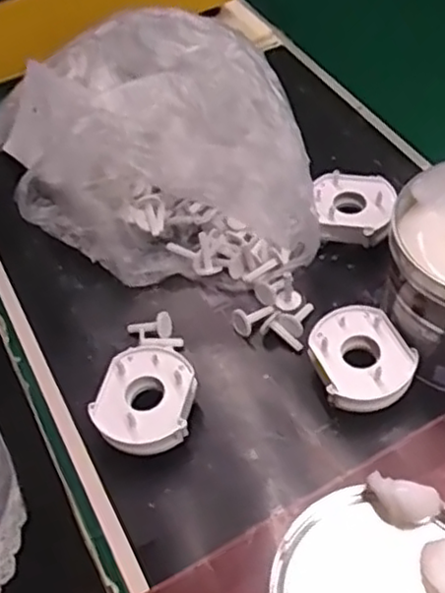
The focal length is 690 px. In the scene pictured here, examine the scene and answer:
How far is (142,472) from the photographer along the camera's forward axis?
45.6cm

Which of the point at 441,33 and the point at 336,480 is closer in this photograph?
the point at 336,480

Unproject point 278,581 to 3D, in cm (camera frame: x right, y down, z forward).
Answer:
(3.2, 16.6, 39.5)

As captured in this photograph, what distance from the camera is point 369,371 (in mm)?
447

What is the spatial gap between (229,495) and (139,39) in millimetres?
363

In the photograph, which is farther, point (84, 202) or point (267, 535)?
point (84, 202)

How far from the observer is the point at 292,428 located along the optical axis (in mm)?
458

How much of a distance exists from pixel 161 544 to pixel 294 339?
0.172 meters

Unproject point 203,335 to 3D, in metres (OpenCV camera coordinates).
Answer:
(-0.015, 0.032, 0.556)

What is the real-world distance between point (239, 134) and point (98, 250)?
0.146 metres

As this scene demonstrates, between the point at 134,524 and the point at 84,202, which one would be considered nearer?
the point at 134,524

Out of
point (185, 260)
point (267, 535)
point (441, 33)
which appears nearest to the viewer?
point (267, 535)

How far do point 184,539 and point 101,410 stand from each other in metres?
0.098

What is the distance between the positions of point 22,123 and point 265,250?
0.756 ft

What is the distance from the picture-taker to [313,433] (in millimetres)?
456

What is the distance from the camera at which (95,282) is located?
1.883 feet

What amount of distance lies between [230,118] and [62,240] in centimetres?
16.3

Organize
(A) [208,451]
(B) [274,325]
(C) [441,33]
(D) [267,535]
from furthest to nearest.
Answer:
(C) [441,33]
(B) [274,325]
(A) [208,451]
(D) [267,535]

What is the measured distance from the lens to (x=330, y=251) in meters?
0.552

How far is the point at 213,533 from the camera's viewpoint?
42.5cm

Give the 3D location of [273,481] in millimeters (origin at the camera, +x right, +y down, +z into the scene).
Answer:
(32, 118, 435)

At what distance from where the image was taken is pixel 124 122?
504mm

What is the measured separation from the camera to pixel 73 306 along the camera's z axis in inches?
21.60
